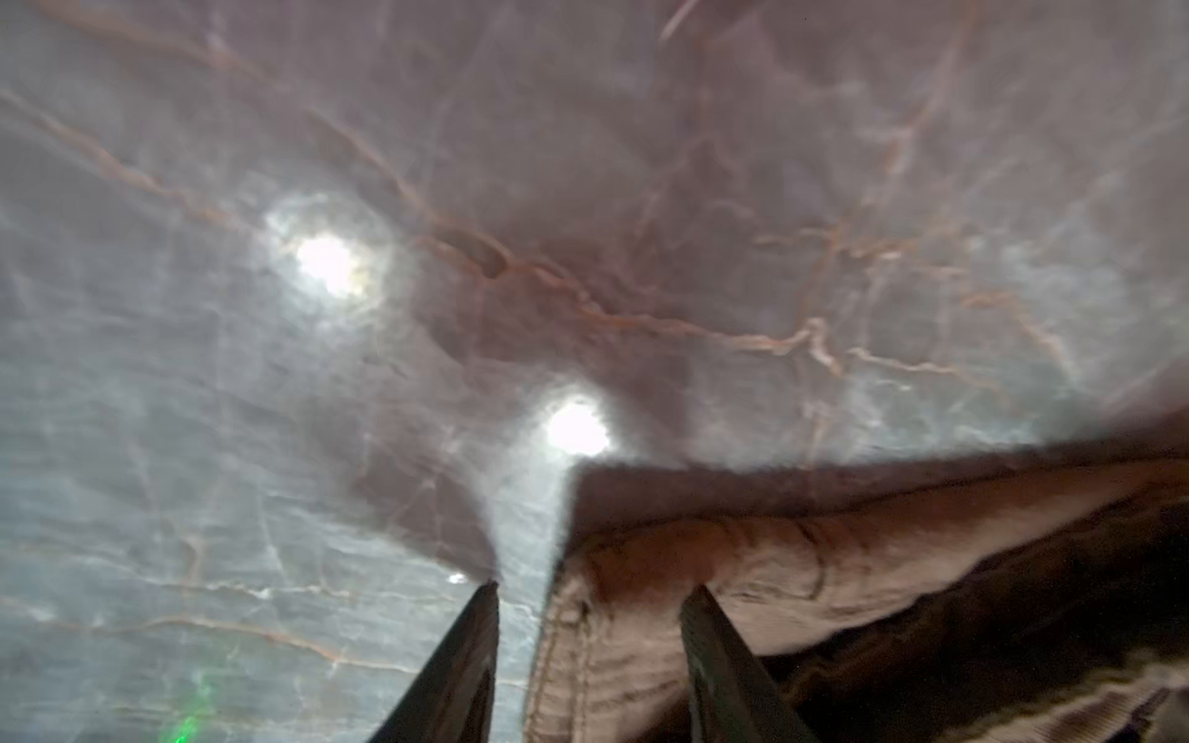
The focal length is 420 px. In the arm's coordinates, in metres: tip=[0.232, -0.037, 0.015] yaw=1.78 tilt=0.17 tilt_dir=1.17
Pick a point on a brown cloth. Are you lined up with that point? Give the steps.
Brown cloth: at (802, 579)
Where the gripper would land: (587, 609)
Gap right in the image ≈ 0.049 m
Gap up in the image ≈ 0.005 m
Image right, in the arm's axes = (cos(yaw), sin(yaw)) = (cos(1.78), sin(1.78)) = (-0.208, 0.978)
Image up, in the arm's axes = (-sin(yaw), cos(yaw)) = (-0.978, -0.208)
Move = gap right × image right + gap up × image up = 0.049 × (-0.208, 0.978) + 0.005 × (-0.978, -0.208) = (-0.015, 0.047) m
New position = tip + move = (0.232, -0.037) + (-0.015, 0.047) = (0.217, 0.010) m
Length of the move = √((-0.015)² + 0.047²) = 0.049 m
Lined up (within 0.02 m)? 0.049 ≥ 0.02, so no
